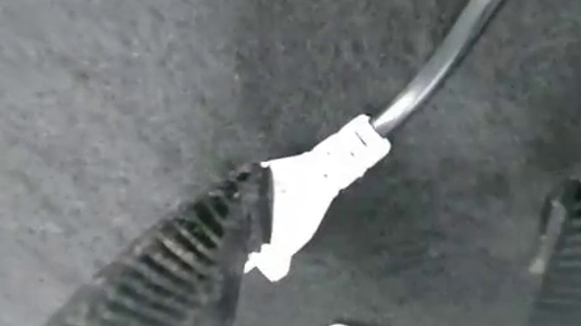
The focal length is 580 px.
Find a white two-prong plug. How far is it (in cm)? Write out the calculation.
Location: (310, 186)
Endpoints: (267, 161), (326, 211)
Size in the image = √((326 − 267)² + (211 − 161)²) = 77 px
Actual size ≈ 1.8 cm
Distance = focal length × actual size / size in the image = 580 × 1.8 / 77 = 13.6 cm
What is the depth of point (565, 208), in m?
0.109
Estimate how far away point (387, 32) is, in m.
0.111
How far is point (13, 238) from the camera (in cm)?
14.4
